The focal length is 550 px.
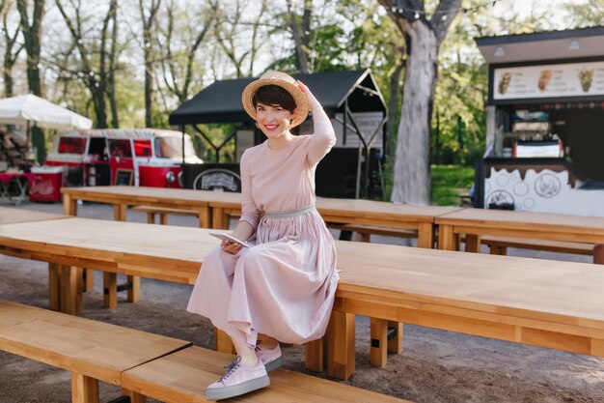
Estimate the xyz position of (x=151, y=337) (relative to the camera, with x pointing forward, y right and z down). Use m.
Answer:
(2.65, -0.72, 0.65)

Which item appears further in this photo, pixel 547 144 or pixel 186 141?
pixel 186 141

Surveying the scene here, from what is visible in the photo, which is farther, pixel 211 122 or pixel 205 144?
pixel 205 144

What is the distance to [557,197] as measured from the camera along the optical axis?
28.9 feet

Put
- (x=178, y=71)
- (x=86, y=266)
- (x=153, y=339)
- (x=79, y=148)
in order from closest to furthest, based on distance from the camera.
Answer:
(x=153, y=339) < (x=86, y=266) < (x=79, y=148) < (x=178, y=71)

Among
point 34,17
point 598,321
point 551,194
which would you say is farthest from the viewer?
point 34,17

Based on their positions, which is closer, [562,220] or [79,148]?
[562,220]

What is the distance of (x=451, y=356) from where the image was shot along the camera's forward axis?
11.8 feet

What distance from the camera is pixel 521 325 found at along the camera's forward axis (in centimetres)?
183

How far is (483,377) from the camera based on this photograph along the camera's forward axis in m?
3.23

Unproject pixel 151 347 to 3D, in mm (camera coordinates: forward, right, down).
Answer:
(2504, -684, 660)

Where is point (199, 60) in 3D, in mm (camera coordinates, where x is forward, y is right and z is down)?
(28125, -5228, -7167)

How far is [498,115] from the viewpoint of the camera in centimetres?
1022

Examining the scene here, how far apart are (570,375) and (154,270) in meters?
2.50

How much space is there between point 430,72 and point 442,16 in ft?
3.39

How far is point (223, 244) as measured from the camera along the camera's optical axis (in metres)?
2.16

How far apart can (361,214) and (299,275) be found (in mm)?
2225

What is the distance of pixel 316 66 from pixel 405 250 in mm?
17634

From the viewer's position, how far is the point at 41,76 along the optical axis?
25.2m

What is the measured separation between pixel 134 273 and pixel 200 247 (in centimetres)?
38

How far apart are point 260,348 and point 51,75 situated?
86.8 ft

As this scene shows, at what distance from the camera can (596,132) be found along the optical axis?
11.3 meters

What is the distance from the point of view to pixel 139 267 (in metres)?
2.86
